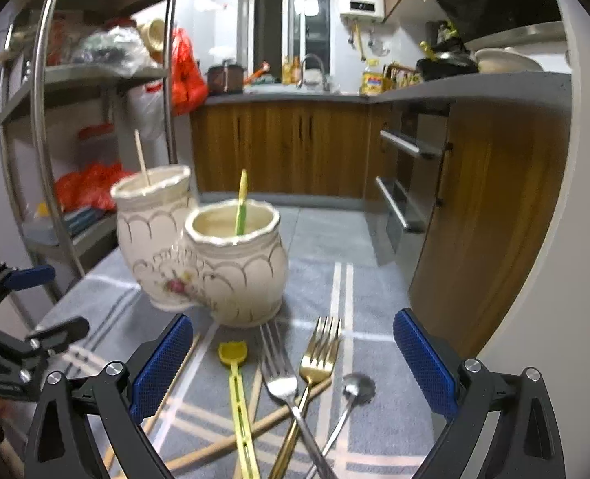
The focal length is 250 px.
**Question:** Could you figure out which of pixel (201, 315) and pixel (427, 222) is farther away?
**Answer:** pixel (427, 222)

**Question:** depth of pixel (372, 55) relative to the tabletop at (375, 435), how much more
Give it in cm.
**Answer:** 141.5

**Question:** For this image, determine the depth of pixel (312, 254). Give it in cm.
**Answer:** 125.7

